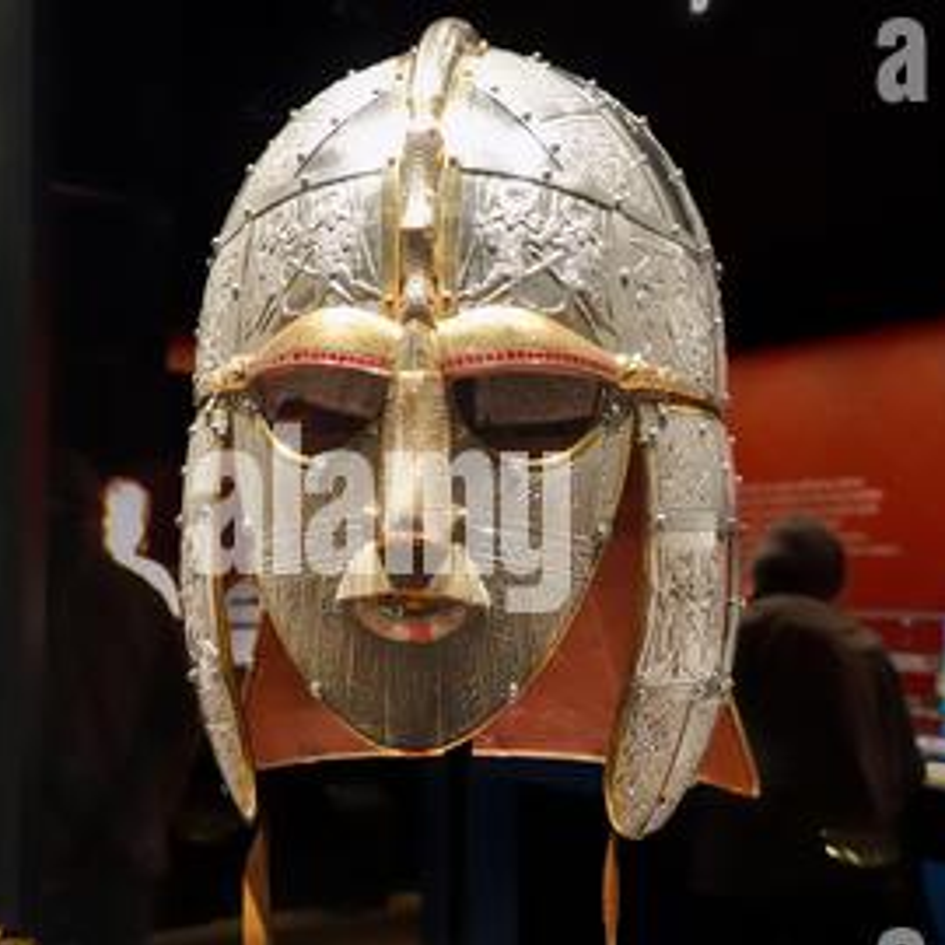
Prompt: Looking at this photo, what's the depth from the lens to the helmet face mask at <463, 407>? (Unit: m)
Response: Somewhere near 0.854 meters.

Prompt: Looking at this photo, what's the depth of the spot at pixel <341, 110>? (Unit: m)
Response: Somewhere near 0.895 meters.

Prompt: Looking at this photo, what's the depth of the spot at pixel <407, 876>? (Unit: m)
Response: Somewhere near 0.992 meters.

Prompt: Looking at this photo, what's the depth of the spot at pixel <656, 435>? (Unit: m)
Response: Somewhere near 0.863 meters.

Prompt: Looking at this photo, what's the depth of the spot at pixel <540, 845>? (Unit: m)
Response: Somewhere near 0.985 meters.

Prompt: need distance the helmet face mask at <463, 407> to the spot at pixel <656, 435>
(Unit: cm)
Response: I'd say 7.7 centimeters.

